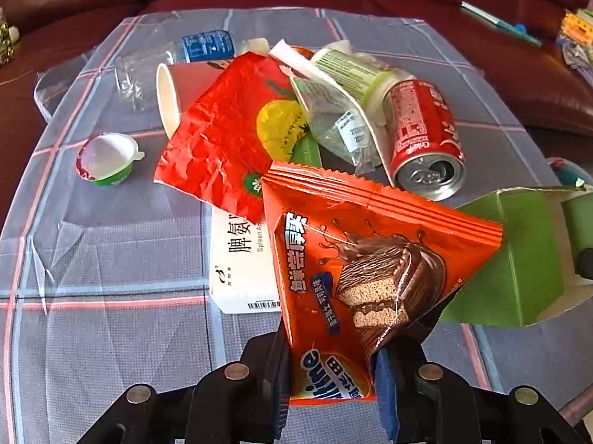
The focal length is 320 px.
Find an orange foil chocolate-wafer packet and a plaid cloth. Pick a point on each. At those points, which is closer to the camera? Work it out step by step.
Orange foil chocolate-wafer packet: pixel (364, 254), depth: about 9.1 cm
Plaid cloth: pixel (98, 304), depth: about 17.0 cm
Depths: 9.1 < 17.0
Closer to the camera: orange foil chocolate-wafer packet
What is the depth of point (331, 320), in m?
0.093
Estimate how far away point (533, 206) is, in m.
0.126
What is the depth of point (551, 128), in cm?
76.6
